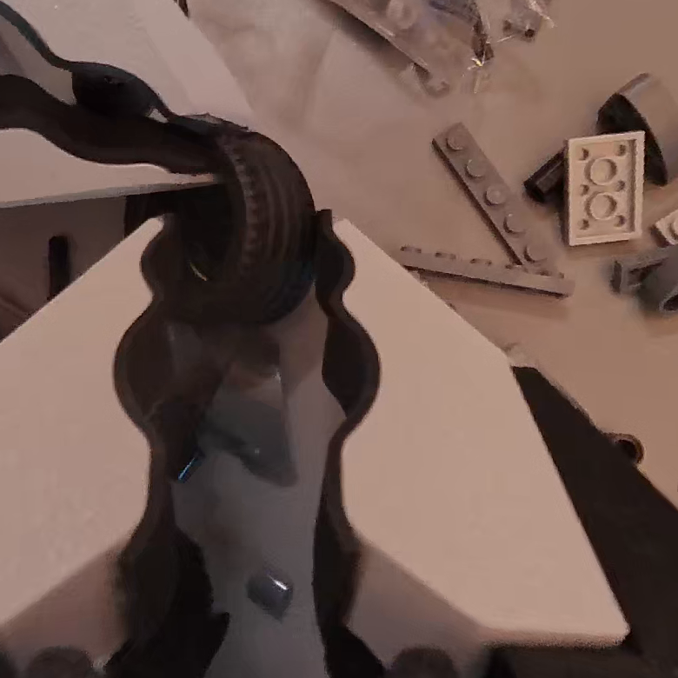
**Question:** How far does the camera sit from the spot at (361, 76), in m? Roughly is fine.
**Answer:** approx. 0.18 metres

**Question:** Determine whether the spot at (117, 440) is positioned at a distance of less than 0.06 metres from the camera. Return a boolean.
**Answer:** false

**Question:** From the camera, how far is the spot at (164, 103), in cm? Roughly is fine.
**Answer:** approx. 12 centimetres

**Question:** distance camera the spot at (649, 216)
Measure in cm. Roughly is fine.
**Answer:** approx. 17 centimetres

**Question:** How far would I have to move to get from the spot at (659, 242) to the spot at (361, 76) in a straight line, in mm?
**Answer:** approx. 81 millimetres

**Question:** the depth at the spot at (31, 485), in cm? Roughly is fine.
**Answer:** approx. 7 centimetres

